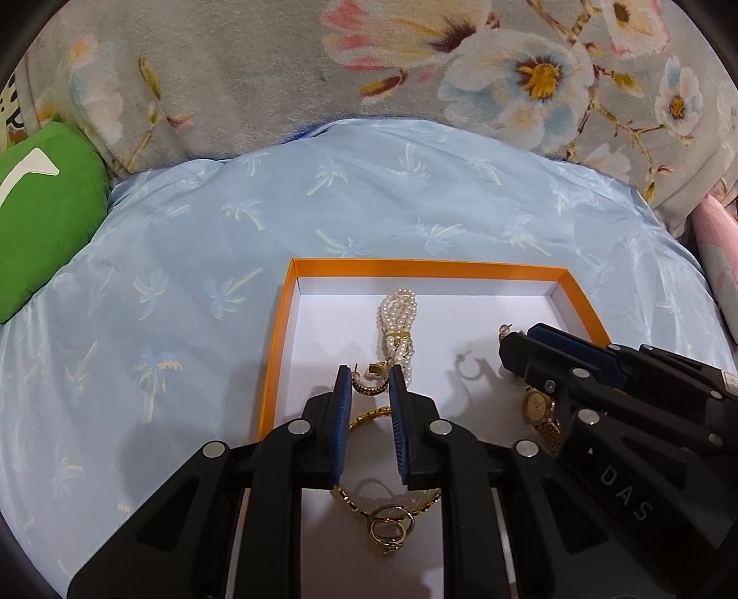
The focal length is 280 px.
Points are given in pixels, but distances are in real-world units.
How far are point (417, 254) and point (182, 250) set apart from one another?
0.200 metres

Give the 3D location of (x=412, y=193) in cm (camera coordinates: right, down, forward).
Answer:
(4.1, -9.9, 25.2)

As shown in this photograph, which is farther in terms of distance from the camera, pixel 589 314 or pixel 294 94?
pixel 294 94

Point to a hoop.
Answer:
(369, 384)

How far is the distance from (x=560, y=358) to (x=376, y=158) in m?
0.252

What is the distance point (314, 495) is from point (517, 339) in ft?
0.389

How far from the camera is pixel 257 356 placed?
156mm

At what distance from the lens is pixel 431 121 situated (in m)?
0.304

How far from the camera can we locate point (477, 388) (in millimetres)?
151

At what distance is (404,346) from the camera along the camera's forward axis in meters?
0.161

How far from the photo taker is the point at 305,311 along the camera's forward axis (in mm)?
180

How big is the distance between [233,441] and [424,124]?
0.364 metres

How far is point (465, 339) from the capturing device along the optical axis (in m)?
0.174

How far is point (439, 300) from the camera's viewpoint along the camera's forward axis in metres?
0.193

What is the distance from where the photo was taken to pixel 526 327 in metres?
0.181

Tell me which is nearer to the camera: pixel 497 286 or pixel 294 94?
pixel 497 286

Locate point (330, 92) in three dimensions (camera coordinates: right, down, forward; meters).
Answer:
(-0.045, -0.243, 0.267)

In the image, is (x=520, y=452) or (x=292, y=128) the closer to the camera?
(x=520, y=452)
